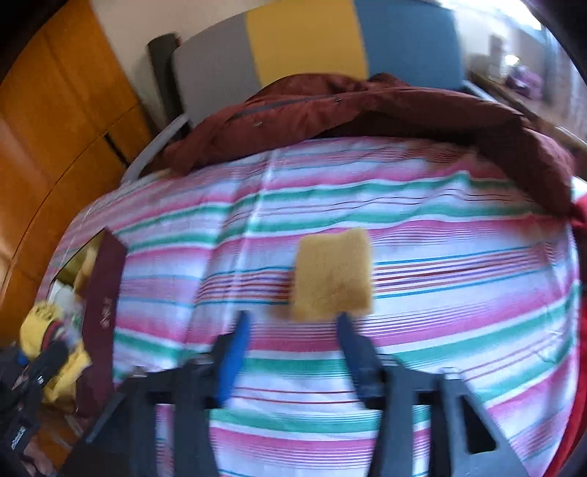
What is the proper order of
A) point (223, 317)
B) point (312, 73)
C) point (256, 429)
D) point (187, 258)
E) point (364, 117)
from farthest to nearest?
1. point (312, 73)
2. point (364, 117)
3. point (187, 258)
4. point (223, 317)
5. point (256, 429)

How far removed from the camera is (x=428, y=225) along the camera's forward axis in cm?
18.6

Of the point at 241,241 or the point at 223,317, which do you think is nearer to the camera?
the point at 223,317

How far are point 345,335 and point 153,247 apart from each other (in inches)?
10.78

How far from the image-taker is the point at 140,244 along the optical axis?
0.920 ft

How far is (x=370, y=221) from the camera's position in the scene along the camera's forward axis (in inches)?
8.08

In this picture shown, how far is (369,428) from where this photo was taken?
115 millimetres

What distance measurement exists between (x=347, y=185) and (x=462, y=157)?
175mm

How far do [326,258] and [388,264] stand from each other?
6.4 cm

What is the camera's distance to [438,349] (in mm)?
134

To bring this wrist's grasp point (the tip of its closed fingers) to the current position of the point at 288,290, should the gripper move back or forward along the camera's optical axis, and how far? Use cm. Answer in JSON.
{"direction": "forward", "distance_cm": 5.6}

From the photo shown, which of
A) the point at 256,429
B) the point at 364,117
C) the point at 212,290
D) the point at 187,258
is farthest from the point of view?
the point at 364,117

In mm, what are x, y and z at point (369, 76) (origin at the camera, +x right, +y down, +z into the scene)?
(256, -604, 539)

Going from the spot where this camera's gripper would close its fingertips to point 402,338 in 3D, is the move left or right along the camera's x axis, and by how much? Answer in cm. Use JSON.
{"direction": "right", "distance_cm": 8.0}

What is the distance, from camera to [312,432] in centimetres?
12.2

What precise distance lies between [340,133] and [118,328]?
0.40m

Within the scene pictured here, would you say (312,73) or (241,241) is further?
(312,73)

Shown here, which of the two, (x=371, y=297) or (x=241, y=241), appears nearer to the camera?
(x=371, y=297)

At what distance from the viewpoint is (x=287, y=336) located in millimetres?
165

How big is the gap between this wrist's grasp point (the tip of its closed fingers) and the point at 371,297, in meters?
0.05

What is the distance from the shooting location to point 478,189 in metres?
0.20

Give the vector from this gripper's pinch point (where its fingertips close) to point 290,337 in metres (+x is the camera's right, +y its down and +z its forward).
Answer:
(-0.003, 0.024, 0.035)

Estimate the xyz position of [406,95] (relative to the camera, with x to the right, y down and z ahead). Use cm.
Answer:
(15.0, -21.3, 21.2)

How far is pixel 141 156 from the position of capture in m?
0.61

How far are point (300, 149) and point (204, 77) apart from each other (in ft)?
2.43

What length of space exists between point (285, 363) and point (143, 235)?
28.3 centimetres

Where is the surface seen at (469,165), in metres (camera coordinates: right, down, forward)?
(0.227, -0.118, 0.206)
